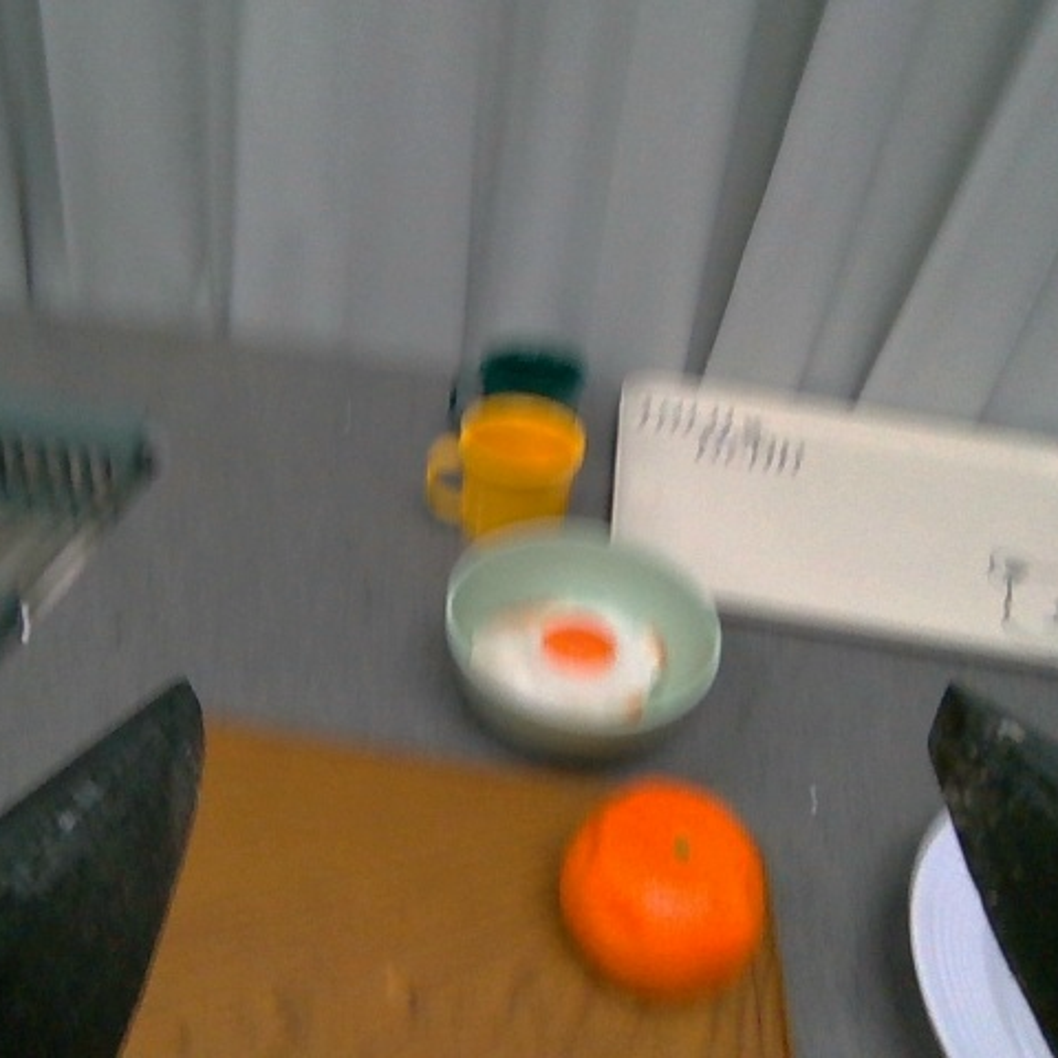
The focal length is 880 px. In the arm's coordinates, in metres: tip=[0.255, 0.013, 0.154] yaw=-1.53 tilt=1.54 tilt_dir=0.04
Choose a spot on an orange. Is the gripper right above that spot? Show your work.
Orange: pixel (662, 869)
Going straight down, the gripper lands: below the image
Offset right in the image ≈ 0.070 m
Offset up in the image ≈ 0.127 m
Image right, in the arm's axes = (cos(yaw), sin(yaw)) = (cos(-1.53), sin(-1.53)) = (0.041, -0.999)
Image up, in the arm's axes = (-sin(yaw), cos(yaw)) = (0.999, 0.041)
Move = offset right × image right + offset up × image up = 0.070 × (0.041, -0.999) + 0.127 × (0.999, 0.041) = (0.130, -0.065) m
New position = tip + move = (0.255, 0.013) + (0.130, -0.065) = (0.385, -0.052) m
Length of the move = √(0.130² + (-0.065)²) = 0.145 m
Lined up (within 0.02 m)? 0.145 ≥ 0.02, so no
